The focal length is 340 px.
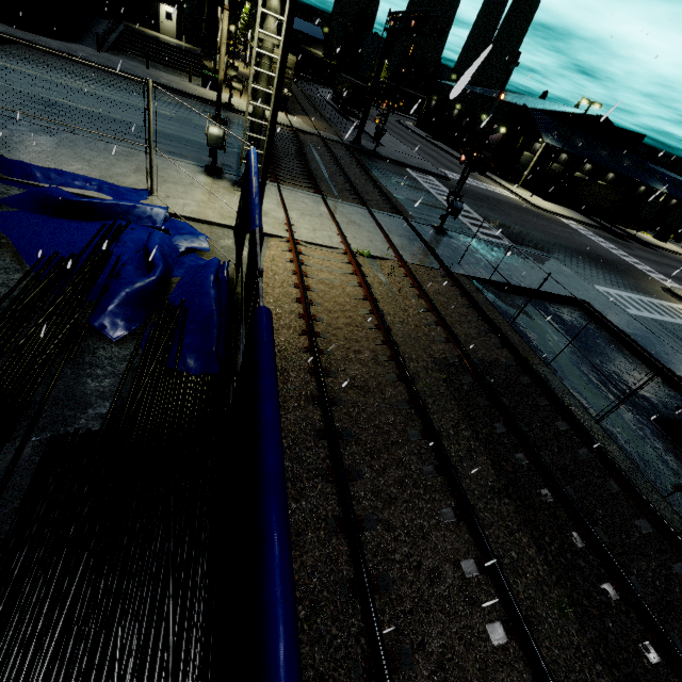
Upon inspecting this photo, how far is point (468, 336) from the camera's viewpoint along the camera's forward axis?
10336 millimetres

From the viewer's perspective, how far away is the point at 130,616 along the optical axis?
352cm

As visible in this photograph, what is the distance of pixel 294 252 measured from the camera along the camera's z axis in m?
10.8

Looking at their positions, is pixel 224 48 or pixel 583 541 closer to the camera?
pixel 583 541

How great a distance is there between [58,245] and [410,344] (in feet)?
28.6

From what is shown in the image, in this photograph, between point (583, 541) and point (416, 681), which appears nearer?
point (416, 681)

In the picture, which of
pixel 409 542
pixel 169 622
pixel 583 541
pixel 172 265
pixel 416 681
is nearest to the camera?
pixel 169 622

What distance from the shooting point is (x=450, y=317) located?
35.8 feet

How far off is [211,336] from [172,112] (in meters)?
20.4

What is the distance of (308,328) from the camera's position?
8.05 meters

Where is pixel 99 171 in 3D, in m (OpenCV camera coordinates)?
(-7.80, -5.49, 11.02)

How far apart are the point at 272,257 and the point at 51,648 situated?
913cm

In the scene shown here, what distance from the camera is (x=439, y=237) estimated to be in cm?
1712

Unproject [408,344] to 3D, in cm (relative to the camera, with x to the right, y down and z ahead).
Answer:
(179, 10, 903)

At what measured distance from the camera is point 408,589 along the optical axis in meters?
4.57

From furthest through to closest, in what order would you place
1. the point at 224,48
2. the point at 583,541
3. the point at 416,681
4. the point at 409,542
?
the point at 224,48 → the point at 583,541 → the point at 409,542 → the point at 416,681

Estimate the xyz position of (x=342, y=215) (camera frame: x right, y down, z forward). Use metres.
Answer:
(0.07, -5.52, 15.03)

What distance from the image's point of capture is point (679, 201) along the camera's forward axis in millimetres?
64750

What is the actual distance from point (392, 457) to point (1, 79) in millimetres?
23343

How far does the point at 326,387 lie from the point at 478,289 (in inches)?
380

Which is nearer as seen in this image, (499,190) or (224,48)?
(224,48)

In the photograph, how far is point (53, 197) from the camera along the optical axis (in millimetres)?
8438

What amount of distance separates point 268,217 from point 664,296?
27.9 meters
